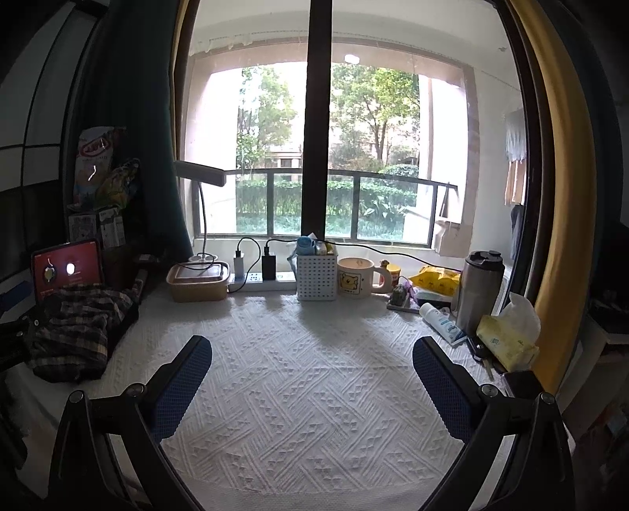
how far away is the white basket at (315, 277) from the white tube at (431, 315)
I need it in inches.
About 10.7 in.
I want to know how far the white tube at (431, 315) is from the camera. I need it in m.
About 0.451 m.
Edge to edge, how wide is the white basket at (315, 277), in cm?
About 9.5 cm.
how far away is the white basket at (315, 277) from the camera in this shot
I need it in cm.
About 55.9 cm.
